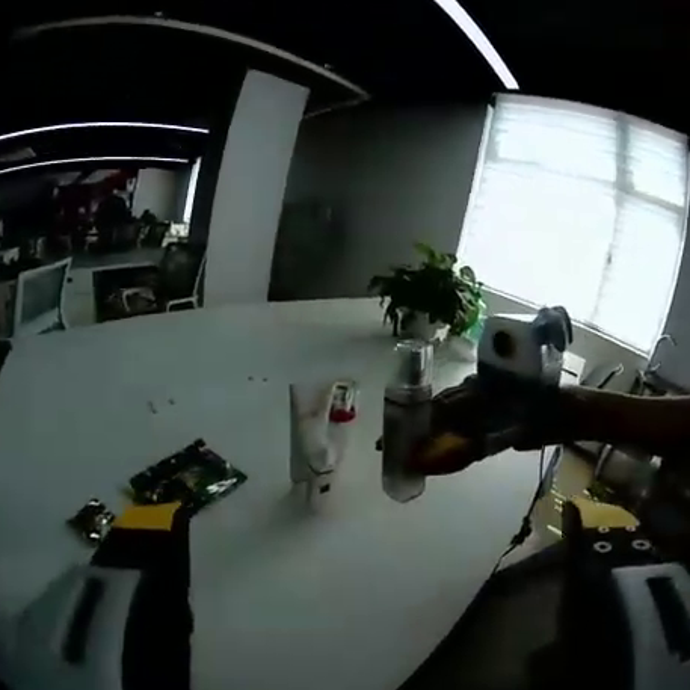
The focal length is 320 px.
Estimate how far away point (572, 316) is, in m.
2.068
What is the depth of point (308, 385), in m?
0.351
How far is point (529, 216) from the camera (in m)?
2.119
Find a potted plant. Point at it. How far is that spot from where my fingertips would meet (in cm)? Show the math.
Where the fingertips would meet: pixel (372, 485), depth ≈ 12.4 cm
Potted plant: pixel (428, 298), depth ≈ 104.5 cm
Forward = object depth − fingertip depth = 104.5 − 12.4 = 92.1 cm
Right of the fingertips ≈ 16.7 cm
Down from the fingertips ≈ -26.7 cm
Total distance = √(forward² + right² + down²) = √(92.1² + 16.7² + (-26.7)²) = 97.3 cm
